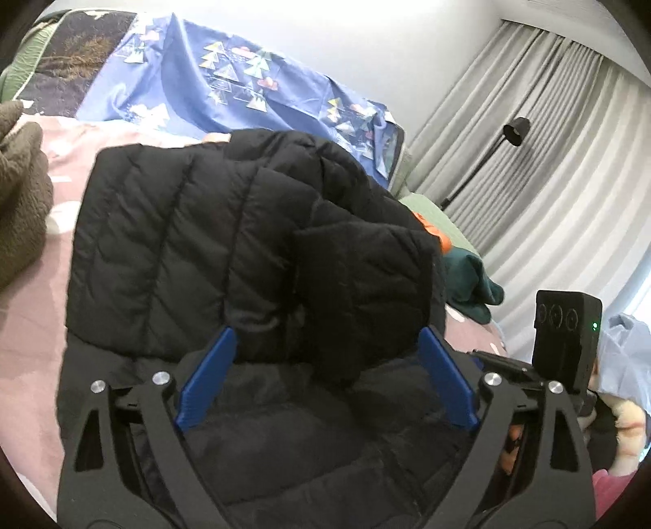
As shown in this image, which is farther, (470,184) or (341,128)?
(470,184)

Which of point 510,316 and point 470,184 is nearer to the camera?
point 510,316

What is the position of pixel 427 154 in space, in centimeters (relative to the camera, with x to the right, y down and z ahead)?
(68.9, -73.9, 153.9)

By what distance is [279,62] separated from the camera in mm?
809

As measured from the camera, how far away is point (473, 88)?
4.129ft

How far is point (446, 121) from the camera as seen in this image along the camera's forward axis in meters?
1.44

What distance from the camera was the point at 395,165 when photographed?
1364mm

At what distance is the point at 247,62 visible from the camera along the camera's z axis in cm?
74.2

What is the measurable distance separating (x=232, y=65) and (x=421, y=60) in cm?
118.8

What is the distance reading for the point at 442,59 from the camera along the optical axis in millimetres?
1176

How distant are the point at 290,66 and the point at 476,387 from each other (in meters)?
1.19

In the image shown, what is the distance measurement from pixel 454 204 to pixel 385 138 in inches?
22.54

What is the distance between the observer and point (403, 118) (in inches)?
56.16

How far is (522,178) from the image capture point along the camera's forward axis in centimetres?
102.0

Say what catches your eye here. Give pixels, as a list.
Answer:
- pink bed cover (29, 334)
- black quilted puffer jacket (195, 244)

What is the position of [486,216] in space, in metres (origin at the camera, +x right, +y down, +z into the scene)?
(0.894, -0.248, 1.197)

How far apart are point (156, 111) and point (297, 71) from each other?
24.11 inches

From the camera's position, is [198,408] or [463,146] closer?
[198,408]
